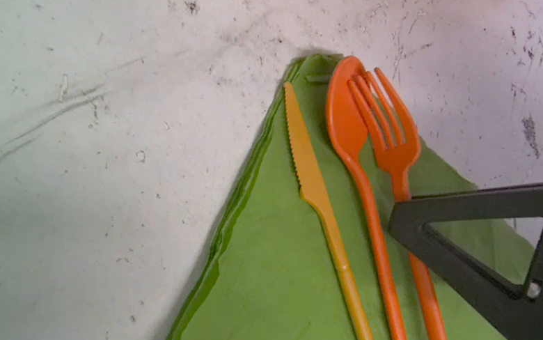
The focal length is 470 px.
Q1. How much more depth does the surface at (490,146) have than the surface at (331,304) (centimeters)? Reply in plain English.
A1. The surface at (490,146) is farther by 10.8 cm.

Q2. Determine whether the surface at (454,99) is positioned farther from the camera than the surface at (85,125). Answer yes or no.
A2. yes

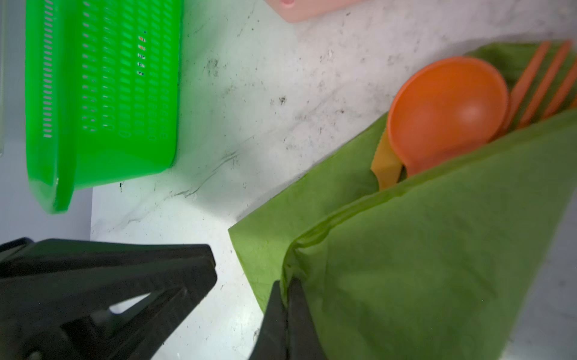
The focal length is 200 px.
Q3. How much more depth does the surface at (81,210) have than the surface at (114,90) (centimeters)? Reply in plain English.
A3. The surface at (81,210) is farther by 30.8 cm.

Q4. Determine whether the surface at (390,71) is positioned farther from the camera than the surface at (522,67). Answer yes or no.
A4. yes

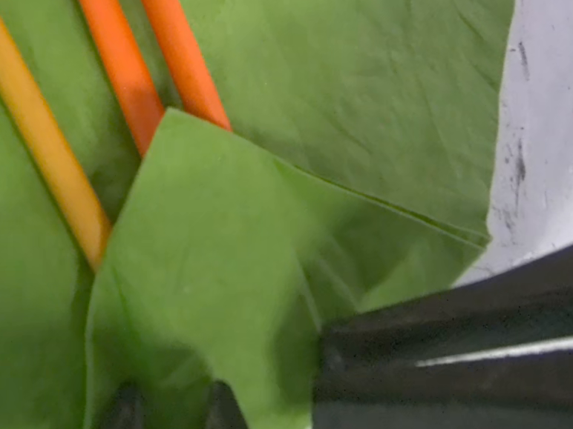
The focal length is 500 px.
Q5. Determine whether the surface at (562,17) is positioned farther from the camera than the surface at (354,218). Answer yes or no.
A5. yes

